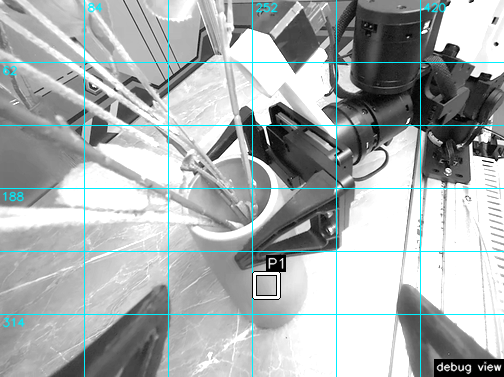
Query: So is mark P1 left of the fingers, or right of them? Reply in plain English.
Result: The side of the gripper that mark P1 is on is the left.
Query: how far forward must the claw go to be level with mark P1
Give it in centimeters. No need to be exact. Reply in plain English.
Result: The remaining forward travel before the fingers are even with mark P1 is 8 centimetres.
